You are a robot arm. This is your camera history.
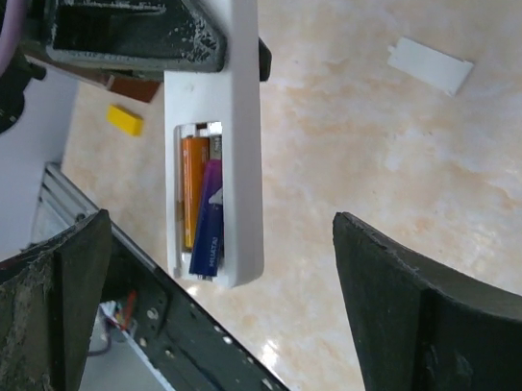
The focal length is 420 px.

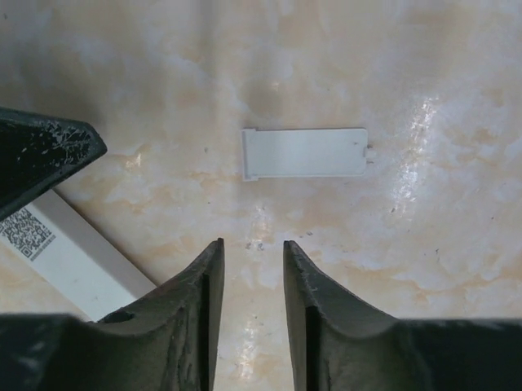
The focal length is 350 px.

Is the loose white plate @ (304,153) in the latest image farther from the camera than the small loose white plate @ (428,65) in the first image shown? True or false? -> False.
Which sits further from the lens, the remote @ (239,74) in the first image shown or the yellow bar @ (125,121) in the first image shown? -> The yellow bar.
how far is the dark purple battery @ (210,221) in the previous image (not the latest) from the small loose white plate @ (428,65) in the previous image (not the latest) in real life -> 256 mm.
